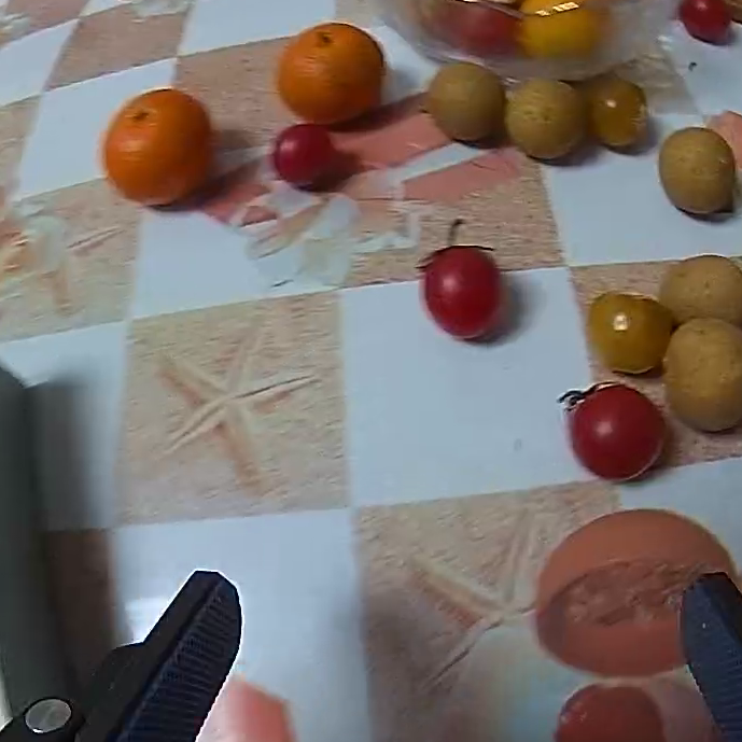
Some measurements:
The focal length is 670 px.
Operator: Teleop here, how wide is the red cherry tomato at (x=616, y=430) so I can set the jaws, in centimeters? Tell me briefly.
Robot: The estimated width of the red cherry tomato at (x=616, y=430) is 2.3 cm.
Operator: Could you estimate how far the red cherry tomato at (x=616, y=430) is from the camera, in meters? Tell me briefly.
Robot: The distance between the lens and the red cherry tomato at (x=616, y=430) is 0.150 m.
